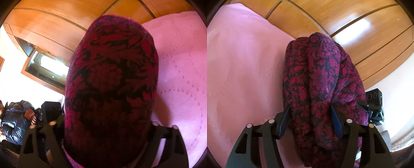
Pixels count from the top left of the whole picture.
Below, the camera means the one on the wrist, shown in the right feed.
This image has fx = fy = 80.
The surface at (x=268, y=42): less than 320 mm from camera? Yes
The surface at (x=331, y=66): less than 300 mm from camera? Yes
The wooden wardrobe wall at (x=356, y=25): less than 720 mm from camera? Yes
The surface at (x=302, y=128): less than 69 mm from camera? No
